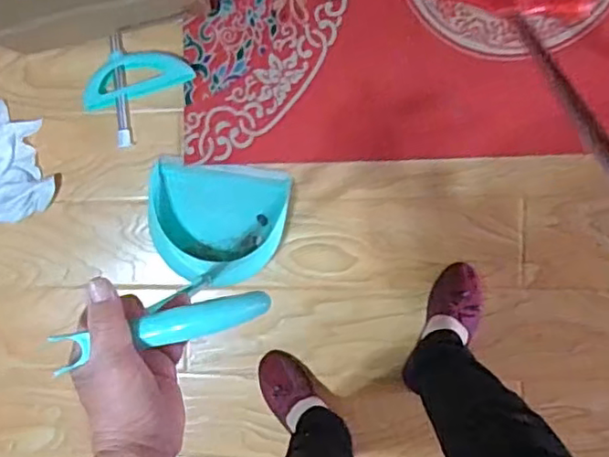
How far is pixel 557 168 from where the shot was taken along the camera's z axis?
1119 mm

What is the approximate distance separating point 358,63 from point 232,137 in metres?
0.256

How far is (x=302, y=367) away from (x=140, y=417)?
779 millimetres

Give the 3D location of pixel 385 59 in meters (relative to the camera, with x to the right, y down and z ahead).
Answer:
(0.135, -0.295, 1.108)

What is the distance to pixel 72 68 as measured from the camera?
42.58 inches

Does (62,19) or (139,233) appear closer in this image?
(62,19)

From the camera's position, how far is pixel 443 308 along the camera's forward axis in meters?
1.113

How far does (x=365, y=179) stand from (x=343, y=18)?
28.6 cm

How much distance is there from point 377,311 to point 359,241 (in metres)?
0.131

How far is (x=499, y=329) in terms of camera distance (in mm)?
1168

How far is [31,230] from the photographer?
1104 mm

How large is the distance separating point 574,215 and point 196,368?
72.2 cm

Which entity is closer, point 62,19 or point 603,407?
point 62,19

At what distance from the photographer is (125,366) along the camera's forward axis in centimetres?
37.8

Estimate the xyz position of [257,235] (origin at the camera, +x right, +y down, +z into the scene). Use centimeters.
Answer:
(-8.8, 1.2, 110.6)

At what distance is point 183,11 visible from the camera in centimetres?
108.6

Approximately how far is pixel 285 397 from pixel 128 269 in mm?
374

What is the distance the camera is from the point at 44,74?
1.085 metres

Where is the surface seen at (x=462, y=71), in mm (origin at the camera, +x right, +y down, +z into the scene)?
(264, -270, 1110)

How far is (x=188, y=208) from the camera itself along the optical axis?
1.112 m
